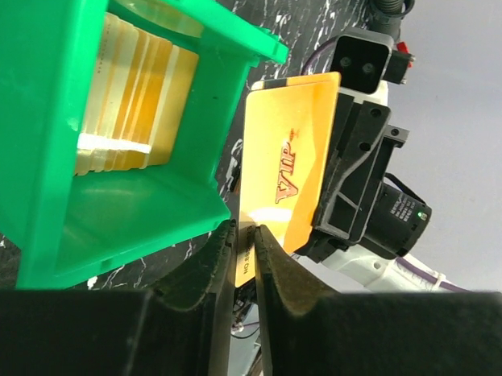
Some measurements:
Which sideways direction is toward the yellow card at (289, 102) for the gripper, left or right? Right
Are the fingertips left or right of the green bin at (85, 222) from this viewpoint? Right
To get to the green bin at (85, 222), what vertical direction in the photo does the yellow card need to move in? Down
fingertips past the yellow card after moving the gripper 0.014 metres forward? Nope
